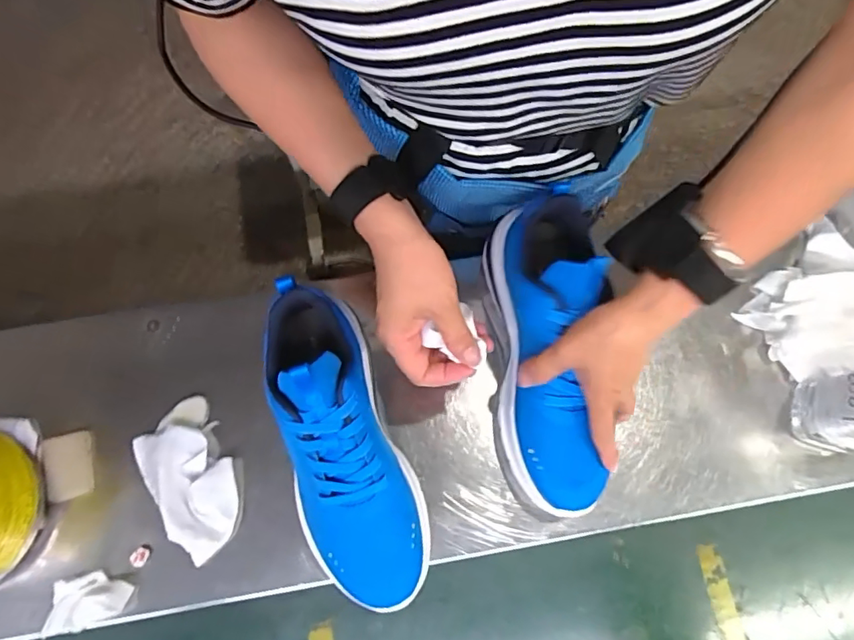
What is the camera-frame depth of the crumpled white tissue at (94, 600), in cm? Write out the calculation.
Opposite edges: (41, 637), (135, 586)
Physical size parallel to the image plane ≈ 8.7 cm
Size in the image = √((135 - 41)² + (637 - 586)²) = 107 px
Focal length ≈ 520 px
Distance from the camera = focal length · physical size / size in the image = 520 · 8.7 / 107 = 42.3 cm
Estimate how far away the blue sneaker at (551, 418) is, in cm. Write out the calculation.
Opposite edges: (541, 196), (564, 519)
Physical size parallel to the image plane ≈ 26.1 cm
Size in the image = √((564 - 541)² + (519 - 196)²) = 324 px
Distance from the camera = focal length · physical size / size in the image = 520 · 26.1 / 324 = 41.9 cm
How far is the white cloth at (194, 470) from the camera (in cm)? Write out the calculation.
Opposite edges: (160, 421), (226, 543)
Physical size parallel to the image plane ≈ 12.1 cm
Size in the image = √((226 - 160)² + (543 - 421)²) = 139 px
Distance from the camera = focal length · physical size / size in the image = 520 · 12.1 / 139 = 45.3 cm
